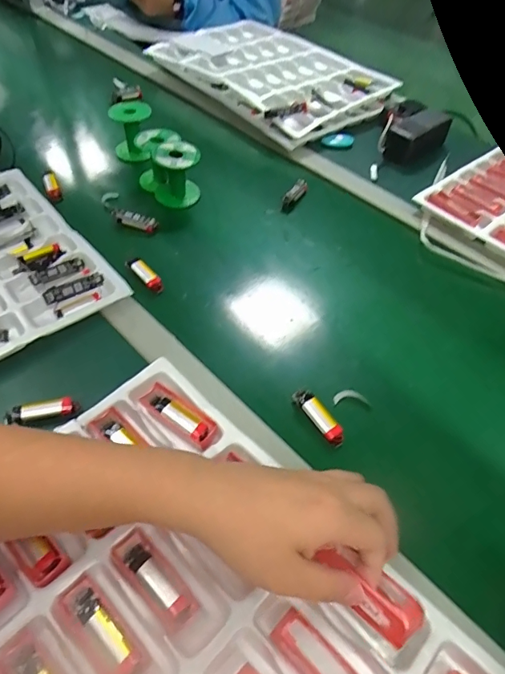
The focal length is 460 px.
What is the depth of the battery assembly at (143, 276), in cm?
58.8
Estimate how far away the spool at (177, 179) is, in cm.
69.8
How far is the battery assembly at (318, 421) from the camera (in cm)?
46.7
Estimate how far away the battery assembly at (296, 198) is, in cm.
72.6
